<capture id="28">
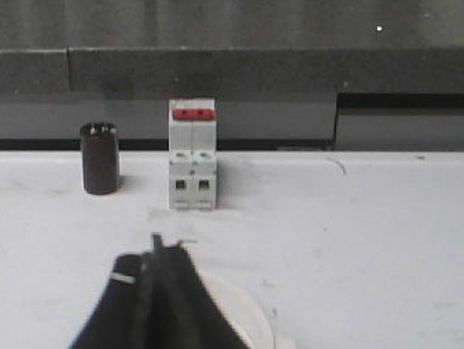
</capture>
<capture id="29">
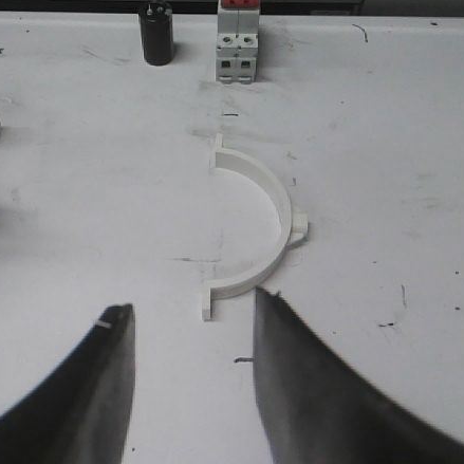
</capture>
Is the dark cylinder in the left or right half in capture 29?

Left.

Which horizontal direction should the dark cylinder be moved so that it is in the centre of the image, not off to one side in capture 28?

Right.

